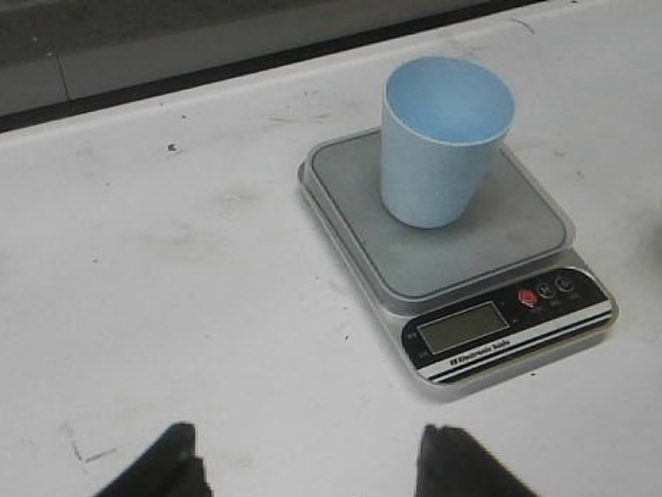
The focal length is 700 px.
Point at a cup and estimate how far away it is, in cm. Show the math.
Pixel: (450, 108)
Opposite edges: (443, 224), (450, 57)
Span in pixels = √((450 - 443)² + (224 - 57)²) = 167 px
Real span ≈ 9.8 cm
Distance = focal length × real span / span in pixels = 700 × 9.8 / 167 = 41.1 cm
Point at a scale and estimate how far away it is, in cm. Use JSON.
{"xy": [484, 298], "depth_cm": 44.3}
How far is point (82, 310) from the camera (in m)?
0.444
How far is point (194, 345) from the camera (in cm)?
43.5
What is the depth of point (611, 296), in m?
0.452
